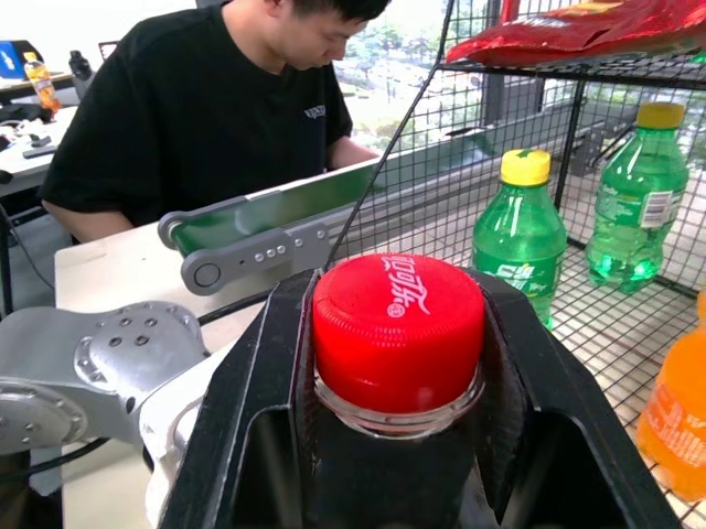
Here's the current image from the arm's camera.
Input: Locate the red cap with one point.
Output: x=397, y=320
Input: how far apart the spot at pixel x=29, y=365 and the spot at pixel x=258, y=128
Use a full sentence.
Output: As the crow flies, the spot at pixel x=29, y=365 to the spot at pixel x=258, y=128 is 662 millimeters.
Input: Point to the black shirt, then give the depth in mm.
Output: x=209, y=100, 727 millimeters
